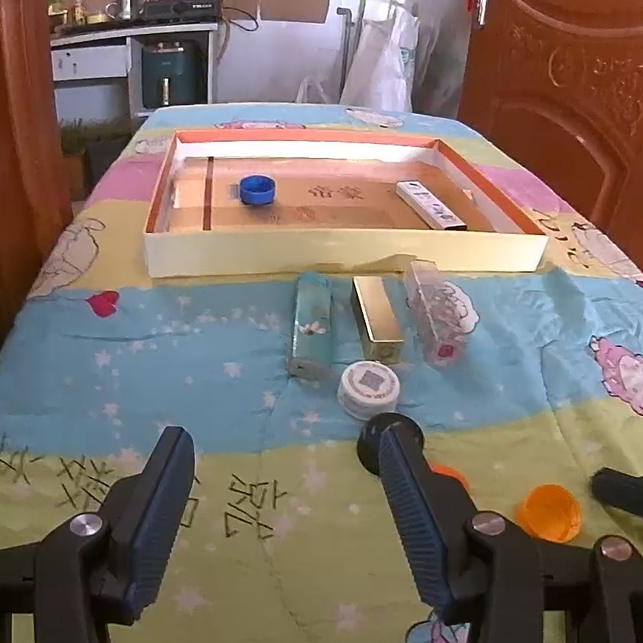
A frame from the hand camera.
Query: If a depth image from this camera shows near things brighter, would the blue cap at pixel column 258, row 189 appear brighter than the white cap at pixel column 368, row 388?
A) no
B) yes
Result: A) no
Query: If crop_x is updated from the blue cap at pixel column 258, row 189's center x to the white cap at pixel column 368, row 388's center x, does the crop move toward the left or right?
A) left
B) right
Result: B) right
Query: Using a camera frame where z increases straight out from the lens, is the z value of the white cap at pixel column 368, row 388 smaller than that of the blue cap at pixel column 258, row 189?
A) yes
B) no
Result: A) yes
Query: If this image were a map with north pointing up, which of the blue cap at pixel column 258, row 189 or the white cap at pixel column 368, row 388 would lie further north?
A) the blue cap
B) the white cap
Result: A) the blue cap
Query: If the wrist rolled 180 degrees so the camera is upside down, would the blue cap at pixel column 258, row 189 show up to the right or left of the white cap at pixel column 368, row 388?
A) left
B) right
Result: B) right
